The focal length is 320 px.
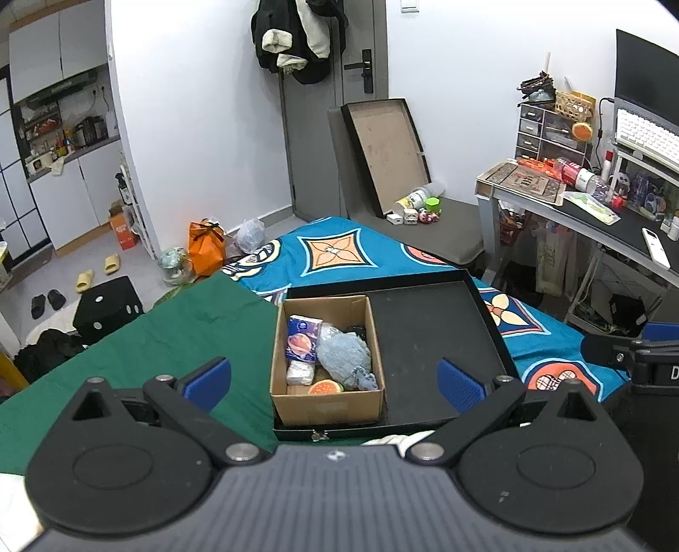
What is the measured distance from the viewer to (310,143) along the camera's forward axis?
1601mm

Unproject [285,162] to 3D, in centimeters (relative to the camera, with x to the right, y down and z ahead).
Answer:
(-30.3, -73.9, 180.2)

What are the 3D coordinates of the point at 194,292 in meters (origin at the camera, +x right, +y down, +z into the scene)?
(-0.346, 0.020, 0.726)

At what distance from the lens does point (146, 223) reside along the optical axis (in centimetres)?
143.3

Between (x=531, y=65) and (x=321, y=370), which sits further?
(x=531, y=65)

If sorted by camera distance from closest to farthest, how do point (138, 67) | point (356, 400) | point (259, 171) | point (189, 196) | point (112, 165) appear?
point (356, 400)
point (138, 67)
point (189, 196)
point (259, 171)
point (112, 165)

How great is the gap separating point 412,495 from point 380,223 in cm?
98.2

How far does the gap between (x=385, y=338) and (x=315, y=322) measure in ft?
0.518

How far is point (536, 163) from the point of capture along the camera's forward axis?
2.277 ft

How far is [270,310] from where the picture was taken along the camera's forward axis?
664 mm

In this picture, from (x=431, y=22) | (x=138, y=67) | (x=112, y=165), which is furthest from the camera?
(x=112, y=165)

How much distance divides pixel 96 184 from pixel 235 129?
140.6cm

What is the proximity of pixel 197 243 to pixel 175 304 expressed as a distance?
2.833ft

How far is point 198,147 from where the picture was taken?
138.5 centimetres

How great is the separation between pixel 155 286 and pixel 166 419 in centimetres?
167.6

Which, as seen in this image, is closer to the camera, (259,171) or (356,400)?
(356,400)

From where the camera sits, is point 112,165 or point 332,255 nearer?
point 332,255

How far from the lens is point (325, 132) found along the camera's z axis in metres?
1.486

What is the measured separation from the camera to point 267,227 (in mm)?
1908

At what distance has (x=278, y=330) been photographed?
47.7cm

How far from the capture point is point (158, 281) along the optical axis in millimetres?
1511

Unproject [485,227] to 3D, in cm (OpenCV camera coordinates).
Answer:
(38.3, -14.7, 73.8)

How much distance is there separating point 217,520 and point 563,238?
98.7cm
